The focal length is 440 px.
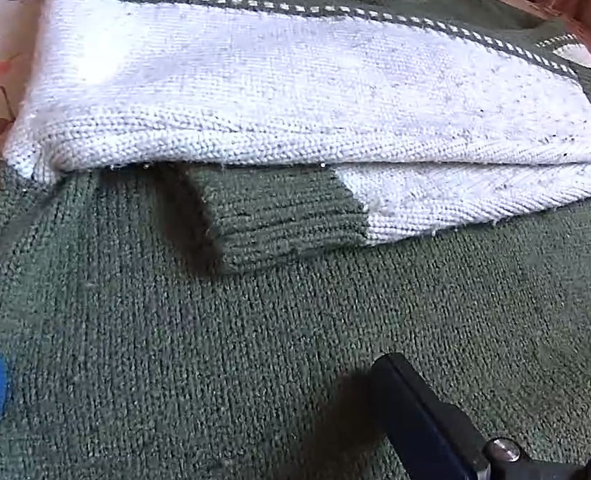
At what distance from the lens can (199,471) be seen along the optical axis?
0.097 meters

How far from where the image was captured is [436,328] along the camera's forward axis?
13.5cm

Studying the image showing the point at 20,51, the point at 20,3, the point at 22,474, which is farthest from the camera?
the point at 20,3

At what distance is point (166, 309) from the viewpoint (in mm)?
118

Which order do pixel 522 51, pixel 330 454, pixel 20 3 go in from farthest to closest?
pixel 522 51
pixel 20 3
pixel 330 454

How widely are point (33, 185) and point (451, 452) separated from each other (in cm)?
13.7

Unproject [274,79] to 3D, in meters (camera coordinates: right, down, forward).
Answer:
(-0.006, -0.063, 0.163)

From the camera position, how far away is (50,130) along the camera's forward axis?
0.387ft

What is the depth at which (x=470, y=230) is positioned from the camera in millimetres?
163

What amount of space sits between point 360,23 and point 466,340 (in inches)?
6.59

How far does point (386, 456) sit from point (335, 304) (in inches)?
1.92

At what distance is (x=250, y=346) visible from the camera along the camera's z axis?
118 mm

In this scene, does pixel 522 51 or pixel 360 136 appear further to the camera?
pixel 522 51

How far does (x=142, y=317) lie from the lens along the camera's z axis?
11.4 centimetres

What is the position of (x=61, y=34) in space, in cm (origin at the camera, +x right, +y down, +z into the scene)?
(-9.6, -9.0, 15.0)

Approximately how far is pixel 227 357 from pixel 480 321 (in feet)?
0.290

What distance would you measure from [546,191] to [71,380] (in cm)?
20.5

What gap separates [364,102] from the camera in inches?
6.61

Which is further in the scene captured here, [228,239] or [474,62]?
[474,62]

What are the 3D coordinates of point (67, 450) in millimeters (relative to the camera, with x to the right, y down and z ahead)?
(-54, 55, 89)

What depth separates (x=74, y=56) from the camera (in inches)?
5.67

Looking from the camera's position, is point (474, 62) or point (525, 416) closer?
point (525, 416)
